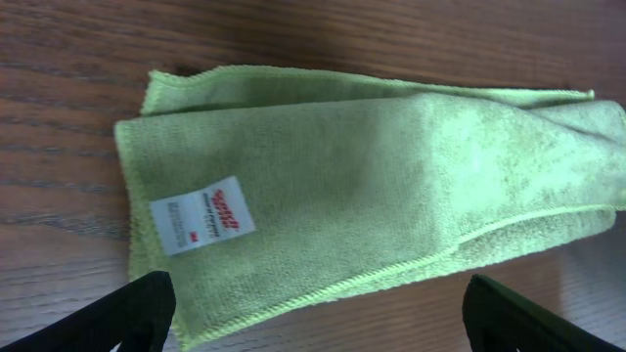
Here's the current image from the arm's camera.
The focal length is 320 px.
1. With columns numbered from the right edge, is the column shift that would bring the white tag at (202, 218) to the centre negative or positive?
Negative
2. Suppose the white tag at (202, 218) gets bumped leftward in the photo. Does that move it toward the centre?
No
